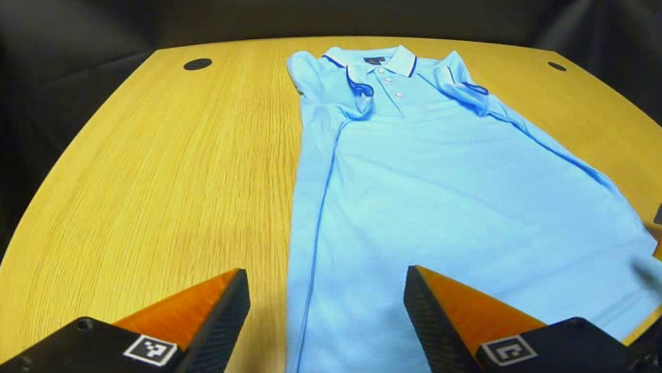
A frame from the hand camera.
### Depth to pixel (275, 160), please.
Estimated at 29.1cm.

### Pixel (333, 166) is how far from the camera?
Its depth is about 28.5cm.

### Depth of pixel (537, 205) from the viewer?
25.2cm.

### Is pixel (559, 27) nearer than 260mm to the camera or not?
no

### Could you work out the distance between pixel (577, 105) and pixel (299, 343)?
Looks like 60.3cm.

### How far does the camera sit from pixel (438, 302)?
The camera is 11.5cm from pixel (438, 302).

